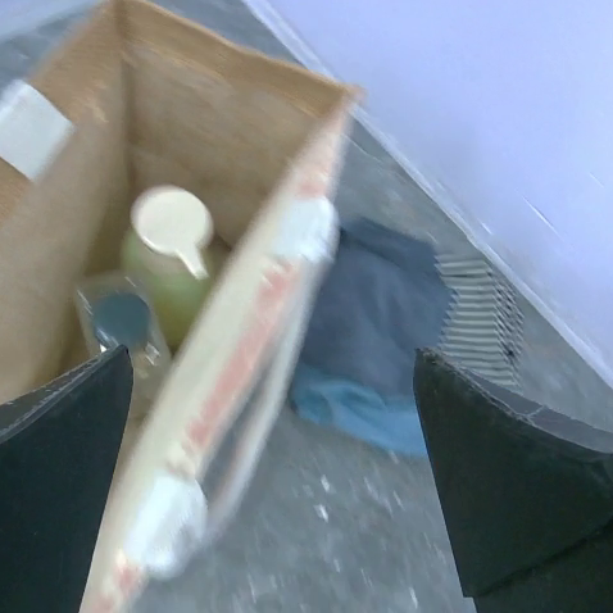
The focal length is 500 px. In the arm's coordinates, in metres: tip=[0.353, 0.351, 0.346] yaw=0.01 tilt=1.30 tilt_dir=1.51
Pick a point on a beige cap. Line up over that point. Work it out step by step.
Beige cap: pixel (172, 222)
Where the gripper would land: (226, 418)
Gap right in the picture ≈ -0.033 m
Gap up in the picture ≈ 0.132 m
Picture right, in the arm's axes = (cos(yaw), sin(yaw)) = (cos(0.01), sin(0.01)) = (1.000, 0.010)
Picture up, in the arm's axes = (-sin(yaw), cos(yaw)) = (-0.010, 1.000)
Move = gap right × picture right + gap up × picture up = -0.033 × (1.000, 0.010) + 0.132 × (-0.010, 1.000) = (-0.034, 0.132) m
Goal = tip + move = (0.353, 0.351) + (-0.034, 0.132) = (0.319, 0.483) m
Length of the move = √((-0.034)² + 0.132²) = 0.136 m
Lined up already (within 0.02 m)? 0.136 ≥ 0.02, so no
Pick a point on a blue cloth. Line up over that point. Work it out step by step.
Blue cloth: pixel (384, 299)
Where the gripper would land: (226, 418)
Gap right in the picture ≈ 0.174 m
Gap up in the picture ≈ 0.152 m
Picture right, in the arm's axes = (cos(yaw), sin(yaw)) = (cos(0.01), sin(0.01)) = (1.000, 0.010)
Picture up, in the arm's axes = (-sin(yaw), cos(yaw)) = (-0.010, 1.000)
Move = gap right × picture right + gap up × picture up = 0.174 × (1.000, 0.010) + 0.152 × (-0.010, 1.000) = (0.172, 0.154) m
Goal = tip + move = (0.353, 0.351) + (0.172, 0.154) = (0.525, 0.505) m
Length of the move = √(0.172² + 0.154²) = 0.231 m
Lined up already (within 0.02 m)? 0.231 ≥ 0.02, so no
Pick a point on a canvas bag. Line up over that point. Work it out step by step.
Canvas bag: pixel (164, 103)
Where the gripper would land: (226, 418)
Gap right in the picture ≈ -0.045 m
Gap up in the picture ≈ 0.210 m
Picture right, in the arm's axes = (cos(yaw), sin(yaw)) = (cos(0.01), sin(0.01)) = (1.000, 0.010)
Picture up, in the arm's axes = (-sin(yaw), cos(yaw)) = (-0.010, 1.000)
Move = gap right × picture right + gap up × picture up = -0.045 × (1.000, 0.010) + 0.210 × (-0.010, 1.000) = (-0.047, 0.210) m
Goal = tip + move = (0.353, 0.351) + (-0.047, 0.210) = (0.306, 0.561) m
Length of the move = √((-0.047)² + 0.210²) = 0.215 m
Lined up already (within 0.02 m)? 0.215 ≥ 0.02, so no
